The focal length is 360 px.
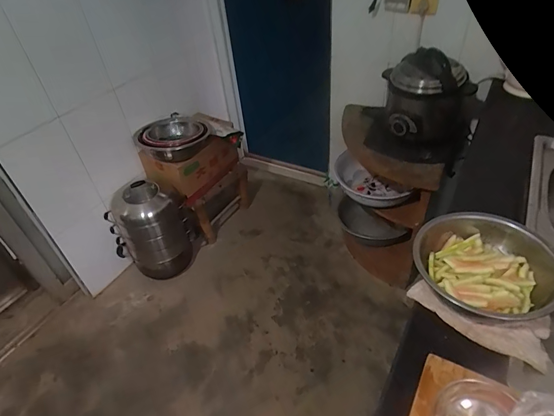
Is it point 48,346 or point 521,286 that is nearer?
point 521,286

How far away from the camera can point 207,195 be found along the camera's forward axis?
5.756 ft

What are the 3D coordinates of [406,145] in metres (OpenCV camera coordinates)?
(0.448, -0.215, 1.254)

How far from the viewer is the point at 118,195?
1.577 metres

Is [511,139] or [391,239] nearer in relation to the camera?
[511,139]

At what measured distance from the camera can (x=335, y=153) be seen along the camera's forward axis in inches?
73.22

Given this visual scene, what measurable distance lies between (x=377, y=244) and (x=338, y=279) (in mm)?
245

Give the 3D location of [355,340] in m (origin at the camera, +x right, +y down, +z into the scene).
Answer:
(0.320, 0.536, 1.467)

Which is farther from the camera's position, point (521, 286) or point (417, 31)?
point (417, 31)

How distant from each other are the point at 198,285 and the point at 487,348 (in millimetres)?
1358

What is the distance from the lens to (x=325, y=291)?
1.641 meters

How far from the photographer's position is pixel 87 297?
69.69 inches

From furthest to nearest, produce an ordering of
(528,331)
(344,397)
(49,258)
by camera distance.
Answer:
(49,258) → (344,397) → (528,331)

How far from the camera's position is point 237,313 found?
5.209 feet

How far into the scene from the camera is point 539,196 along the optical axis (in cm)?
80.1

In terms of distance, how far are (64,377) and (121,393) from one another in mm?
287

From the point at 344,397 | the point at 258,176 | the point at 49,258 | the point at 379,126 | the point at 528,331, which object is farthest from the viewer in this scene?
the point at 258,176

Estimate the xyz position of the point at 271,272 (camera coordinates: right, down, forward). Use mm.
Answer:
(-25, 305, 1707)

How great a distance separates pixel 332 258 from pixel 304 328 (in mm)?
440

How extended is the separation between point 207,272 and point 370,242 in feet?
2.531

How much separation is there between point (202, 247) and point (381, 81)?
1.173 meters

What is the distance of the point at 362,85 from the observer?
1530 millimetres

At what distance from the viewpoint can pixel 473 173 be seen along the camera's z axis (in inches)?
54.75
